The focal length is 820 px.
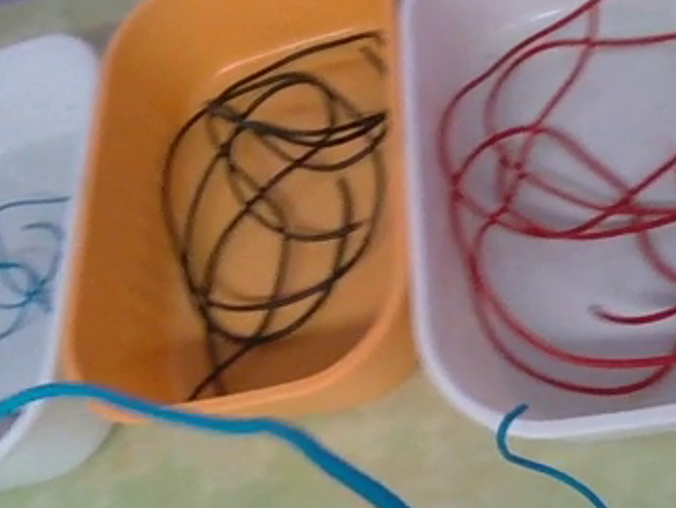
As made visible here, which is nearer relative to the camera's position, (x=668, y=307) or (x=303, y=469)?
(x=668, y=307)

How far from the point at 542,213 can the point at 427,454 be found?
4.70 inches

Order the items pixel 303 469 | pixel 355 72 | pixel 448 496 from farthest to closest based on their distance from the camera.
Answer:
1. pixel 355 72
2. pixel 303 469
3. pixel 448 496

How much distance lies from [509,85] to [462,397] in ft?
0.602

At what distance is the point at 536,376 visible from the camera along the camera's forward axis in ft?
1.086

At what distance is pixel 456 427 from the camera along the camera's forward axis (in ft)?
1.150

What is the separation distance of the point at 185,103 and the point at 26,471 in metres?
0.212

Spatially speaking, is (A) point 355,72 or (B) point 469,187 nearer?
(B) point 469,187

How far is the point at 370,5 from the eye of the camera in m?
0.440

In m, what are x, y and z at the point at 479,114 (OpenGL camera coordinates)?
(0.070, 0.069, -0.398)

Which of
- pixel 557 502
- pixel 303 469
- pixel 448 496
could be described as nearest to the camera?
pixel 557 502

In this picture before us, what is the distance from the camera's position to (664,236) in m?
0.337

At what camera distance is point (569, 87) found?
1.276ft

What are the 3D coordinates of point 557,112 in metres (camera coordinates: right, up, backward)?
(0.106, 0.069, -0.387)

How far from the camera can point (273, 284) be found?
1.374 ft

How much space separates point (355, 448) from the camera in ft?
1.207

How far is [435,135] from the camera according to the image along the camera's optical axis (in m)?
0.364

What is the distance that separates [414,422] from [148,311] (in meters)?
0.148

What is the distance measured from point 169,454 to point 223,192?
14.0 centimetres

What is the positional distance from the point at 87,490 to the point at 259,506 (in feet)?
0.322

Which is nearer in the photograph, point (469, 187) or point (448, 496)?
point (448, 496)

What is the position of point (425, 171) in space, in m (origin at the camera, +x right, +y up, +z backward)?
(0.037, 0.035, -0.343)

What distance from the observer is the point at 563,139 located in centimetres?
37.5
